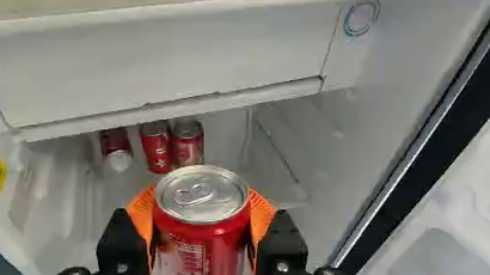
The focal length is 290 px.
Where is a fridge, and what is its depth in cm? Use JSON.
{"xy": [369, 66], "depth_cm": 32.4}
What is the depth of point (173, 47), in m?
0.242
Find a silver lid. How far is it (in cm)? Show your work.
Location: (200, 193)
Edge pixels: (155, 194), (247, 194)
Size in pixels = 247 - 155 = 92 px
True size ~ 5.3 cm
Depth = focal length * true size / size in pixels = 290 * 5.3 / 92 = 16.7 cm
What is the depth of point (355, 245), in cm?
43.1
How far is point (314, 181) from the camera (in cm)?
49.1
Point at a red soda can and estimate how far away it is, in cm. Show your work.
Location: (115, 139)
Edge pixels: (101, 152), (131, 147)
Size in pixels = sqrt((131 - 101)**2 + (152 - 147)**2) = 30 px
True size ~ 5.6 cm
Depth = focal length * true size / size in pixels = 290 * 5.6 / 30 = 54.1 cm
